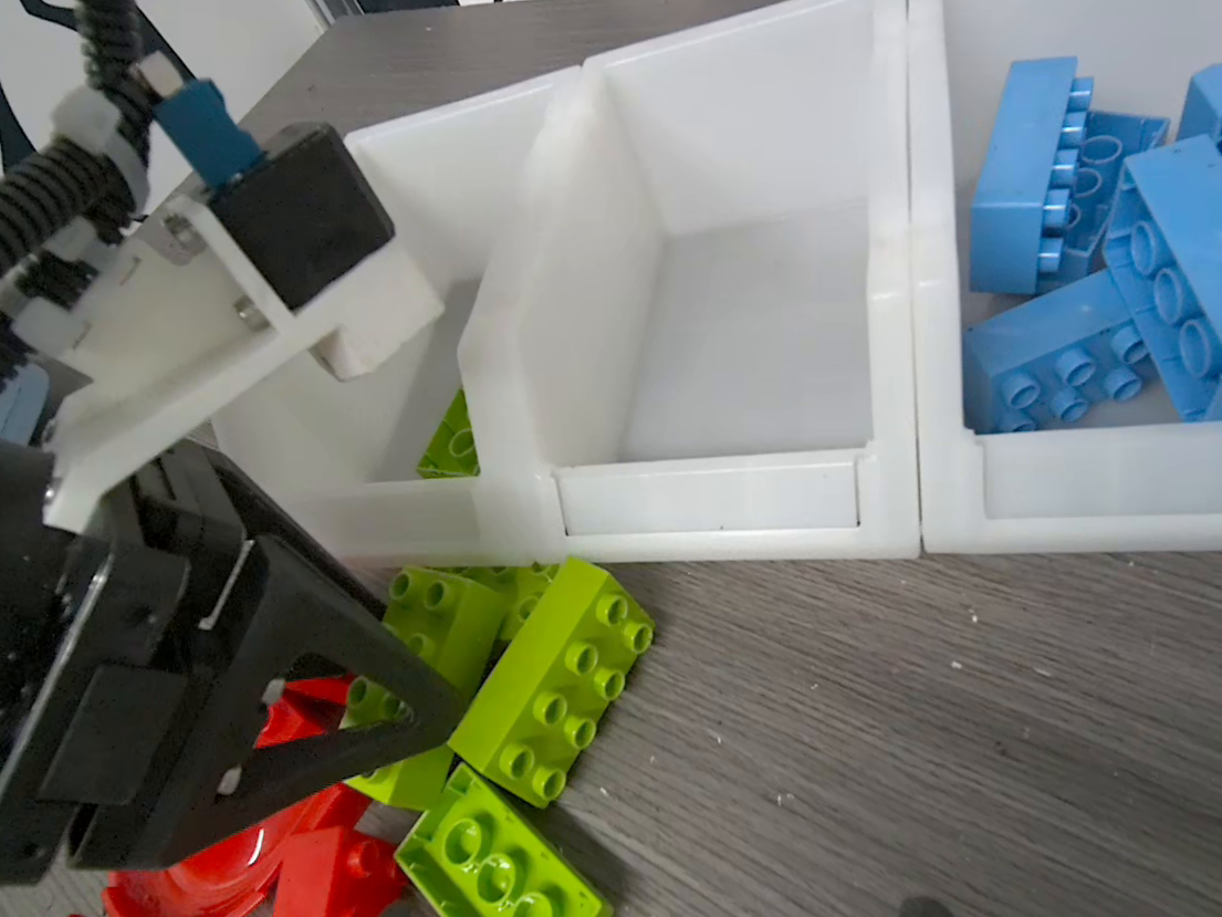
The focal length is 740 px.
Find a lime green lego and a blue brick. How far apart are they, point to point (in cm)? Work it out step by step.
Lime green lego: pixel (515, 904), depth: about 20.3 cm
Blue brick: pixel (1038, 129), depth: about 21.6 cm
Gap in the image plane: about 25.3 cm
Depth gap = 21.6 - 20.3 = 1.3 cm
Distance = sqrt(gap in the image plane^2 + depth gap^2) = sqrt(25.3^2 + 1.3^2) = 25.3 cm
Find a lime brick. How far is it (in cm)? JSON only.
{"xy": [441, 608], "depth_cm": 22.7}
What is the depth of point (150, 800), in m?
0.152
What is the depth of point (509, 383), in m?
0.222
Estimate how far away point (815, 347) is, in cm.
28.0
